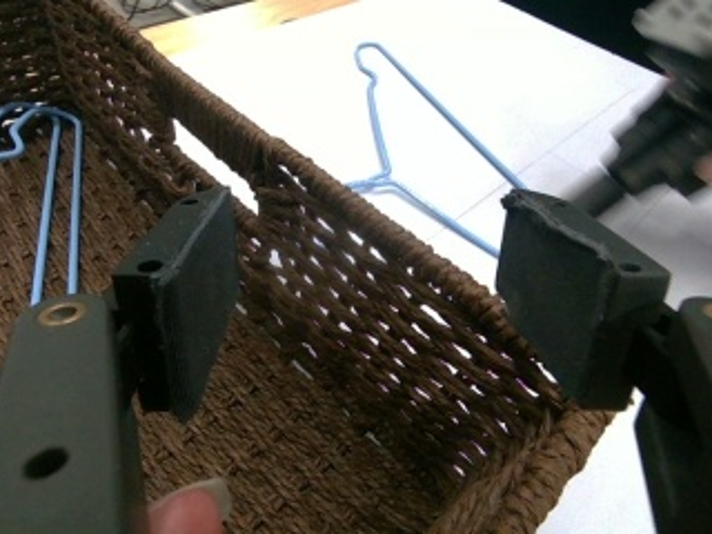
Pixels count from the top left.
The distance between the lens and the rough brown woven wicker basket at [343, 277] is 19.4 cm.
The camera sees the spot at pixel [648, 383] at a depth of 7.8 cm.
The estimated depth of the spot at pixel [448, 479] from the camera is 20.5 cm.
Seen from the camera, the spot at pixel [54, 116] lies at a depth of 33.2 cm.
